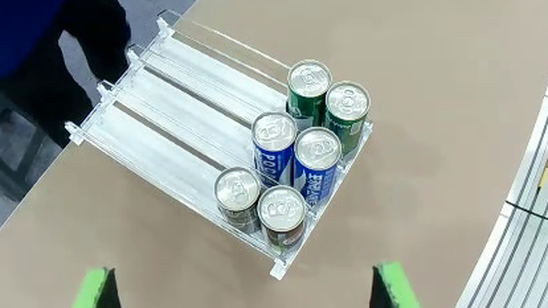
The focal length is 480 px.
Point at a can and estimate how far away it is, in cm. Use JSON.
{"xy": [317, 146], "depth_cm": 51.5}
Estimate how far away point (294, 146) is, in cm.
52.4
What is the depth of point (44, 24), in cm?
85.8
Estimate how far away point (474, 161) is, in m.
0.637
